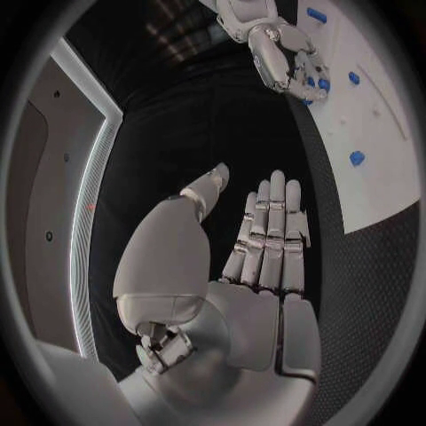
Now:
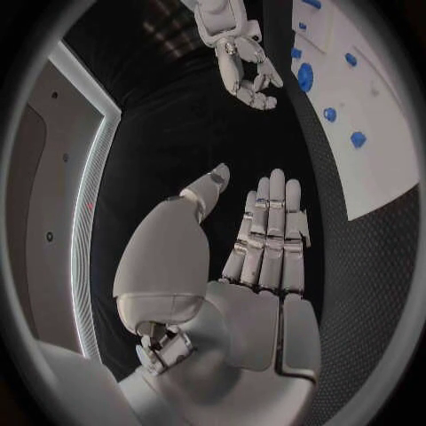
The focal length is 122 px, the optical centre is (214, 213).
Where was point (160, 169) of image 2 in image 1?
[161, 173]
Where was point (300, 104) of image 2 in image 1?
[301, 115]
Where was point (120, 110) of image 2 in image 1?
[121, 112]
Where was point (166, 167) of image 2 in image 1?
[167, 171]
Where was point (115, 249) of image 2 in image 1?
[115, 252]
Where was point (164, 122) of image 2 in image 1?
[166, 126]
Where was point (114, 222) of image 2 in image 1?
[114, 224]
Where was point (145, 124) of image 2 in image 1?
[146, 127]
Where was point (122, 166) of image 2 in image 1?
[124, 168]
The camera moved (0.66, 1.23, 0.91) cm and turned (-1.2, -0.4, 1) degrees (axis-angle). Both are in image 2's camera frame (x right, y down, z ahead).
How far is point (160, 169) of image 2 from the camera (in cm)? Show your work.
Same point in image 1: (161, 173)
Lens distortion: too large to triangulate
Depth by eye ≈ 73.4 cm
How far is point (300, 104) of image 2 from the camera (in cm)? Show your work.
Same point in image 1: (301, 115)
Lens distortion: too large to triangulate
Depth by eye ≈ 24.9 cm
